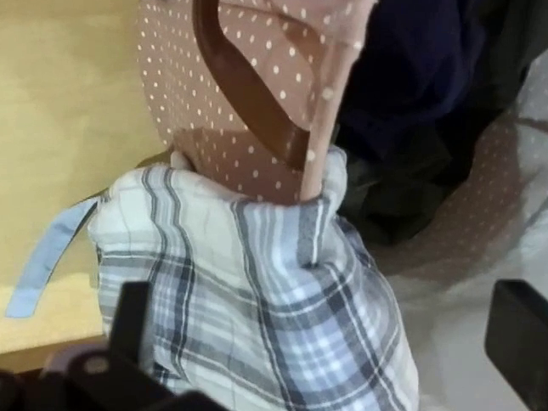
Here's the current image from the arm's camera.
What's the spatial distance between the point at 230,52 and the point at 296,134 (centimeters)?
about 6.8 cm

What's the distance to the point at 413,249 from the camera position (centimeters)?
about 59.7 cm

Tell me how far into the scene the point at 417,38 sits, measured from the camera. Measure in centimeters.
about 41.0 cm

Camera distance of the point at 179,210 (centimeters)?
about 38.3 cm

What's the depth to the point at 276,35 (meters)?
about 0.289 m

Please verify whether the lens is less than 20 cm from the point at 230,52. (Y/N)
N

